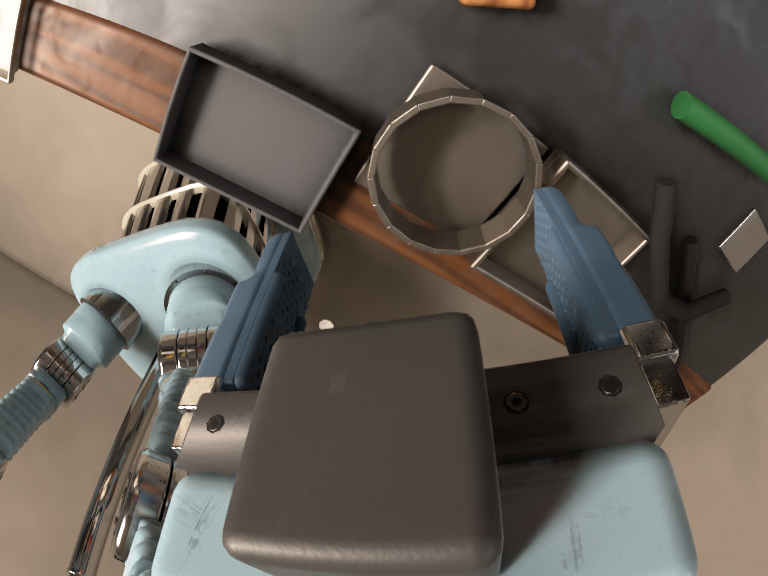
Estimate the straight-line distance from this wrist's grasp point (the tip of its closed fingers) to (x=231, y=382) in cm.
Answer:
9.0

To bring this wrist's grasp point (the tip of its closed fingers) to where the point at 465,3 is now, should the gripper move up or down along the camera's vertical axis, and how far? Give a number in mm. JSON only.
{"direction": "up", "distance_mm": 158}

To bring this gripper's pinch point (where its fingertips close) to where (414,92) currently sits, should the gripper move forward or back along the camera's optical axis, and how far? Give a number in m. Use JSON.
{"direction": "forward", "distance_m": 0.098}

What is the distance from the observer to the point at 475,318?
139.5 cm

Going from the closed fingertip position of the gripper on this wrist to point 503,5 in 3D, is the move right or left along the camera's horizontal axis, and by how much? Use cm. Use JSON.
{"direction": "right", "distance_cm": 6.3}

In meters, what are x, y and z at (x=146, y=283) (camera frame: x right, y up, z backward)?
(-0.466, 0.009, -0.690)

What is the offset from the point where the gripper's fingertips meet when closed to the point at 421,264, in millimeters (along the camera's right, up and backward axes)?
(21, 1, -199)

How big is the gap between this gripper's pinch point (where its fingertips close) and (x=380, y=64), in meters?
0.17

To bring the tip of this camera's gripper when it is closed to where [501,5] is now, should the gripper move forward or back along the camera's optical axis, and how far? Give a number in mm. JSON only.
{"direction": "forward", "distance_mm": 43}

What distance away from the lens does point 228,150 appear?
28.8cm

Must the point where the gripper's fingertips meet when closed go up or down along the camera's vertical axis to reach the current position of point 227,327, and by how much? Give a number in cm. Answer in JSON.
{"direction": "down", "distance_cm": 3.2}

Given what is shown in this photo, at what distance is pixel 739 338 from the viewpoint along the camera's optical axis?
0.41 metres

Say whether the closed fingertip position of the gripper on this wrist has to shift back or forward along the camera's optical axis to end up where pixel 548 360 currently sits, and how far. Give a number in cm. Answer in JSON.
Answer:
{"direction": "back", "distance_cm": 8.6}

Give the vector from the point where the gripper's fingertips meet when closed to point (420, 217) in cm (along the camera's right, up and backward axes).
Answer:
(1.7, 3.8, -16.4)

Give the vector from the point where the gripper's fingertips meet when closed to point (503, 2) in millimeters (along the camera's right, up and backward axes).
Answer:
(62, 158, -41)

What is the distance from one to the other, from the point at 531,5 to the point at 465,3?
0.140 ft

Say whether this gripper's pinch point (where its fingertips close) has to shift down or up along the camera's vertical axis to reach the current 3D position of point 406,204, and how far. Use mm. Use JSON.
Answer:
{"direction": "up", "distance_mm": 47}

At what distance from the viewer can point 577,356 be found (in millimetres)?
69
